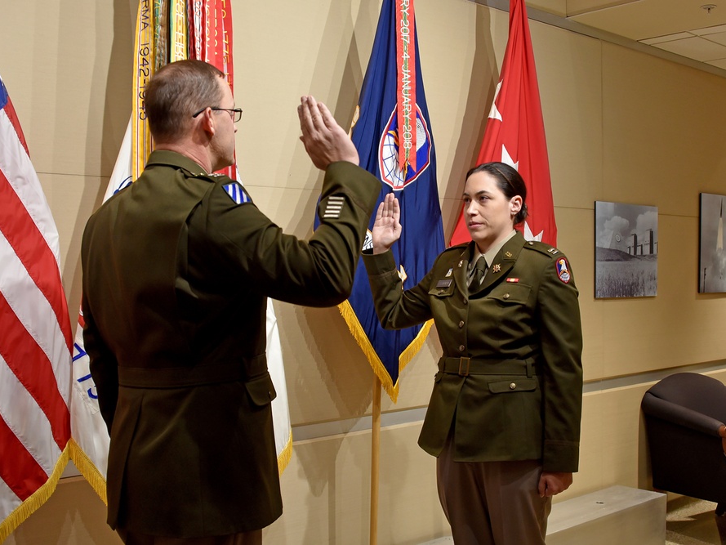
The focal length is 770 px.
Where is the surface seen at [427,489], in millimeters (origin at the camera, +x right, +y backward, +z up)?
(307, -3675, -1033)

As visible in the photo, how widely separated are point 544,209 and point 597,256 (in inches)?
38.4

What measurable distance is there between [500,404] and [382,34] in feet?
5.48

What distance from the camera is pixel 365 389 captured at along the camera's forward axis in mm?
3434

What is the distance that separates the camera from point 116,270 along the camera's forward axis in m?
1.49

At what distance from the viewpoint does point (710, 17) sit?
432 cm

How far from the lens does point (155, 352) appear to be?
1468mm

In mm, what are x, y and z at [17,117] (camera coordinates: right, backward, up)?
(-1072, -2385, 481)

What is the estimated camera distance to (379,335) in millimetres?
3165

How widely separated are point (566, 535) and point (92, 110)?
2818mm

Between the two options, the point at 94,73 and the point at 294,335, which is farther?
the point at 294,335

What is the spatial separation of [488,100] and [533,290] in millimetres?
1811

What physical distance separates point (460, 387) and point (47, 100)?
1.65 m

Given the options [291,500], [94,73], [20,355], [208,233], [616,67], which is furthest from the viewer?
[616,67]

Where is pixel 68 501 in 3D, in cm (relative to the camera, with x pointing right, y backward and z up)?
(-100, -261, -77)

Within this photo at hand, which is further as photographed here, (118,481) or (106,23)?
(106,23)

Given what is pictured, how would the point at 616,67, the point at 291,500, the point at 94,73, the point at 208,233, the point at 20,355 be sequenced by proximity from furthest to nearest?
1. the point at 616,67
2. the point at 291,500
3. the point at 94,73
4. the point at 20,355
5. the point at 208,233

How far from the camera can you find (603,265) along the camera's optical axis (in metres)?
4.55

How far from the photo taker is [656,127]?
495 cm

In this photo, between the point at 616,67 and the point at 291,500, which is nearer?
the point at 291,500

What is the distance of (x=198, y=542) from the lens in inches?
58.7

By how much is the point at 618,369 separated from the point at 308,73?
106 inches

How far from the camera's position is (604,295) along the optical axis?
15.0 feet
